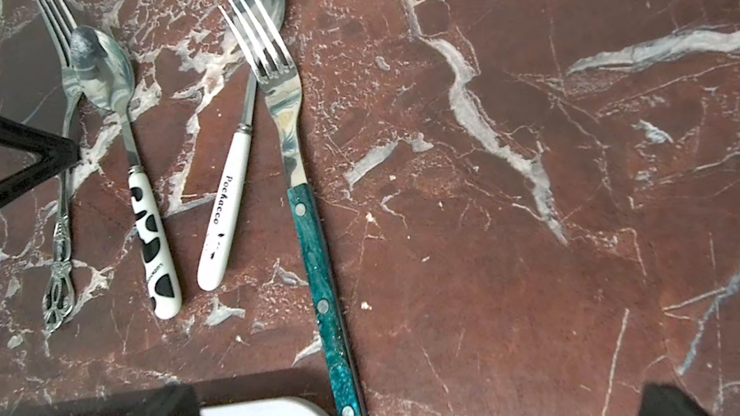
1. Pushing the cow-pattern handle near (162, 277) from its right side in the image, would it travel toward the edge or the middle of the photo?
the edge
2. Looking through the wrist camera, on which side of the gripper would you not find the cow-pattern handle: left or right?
right
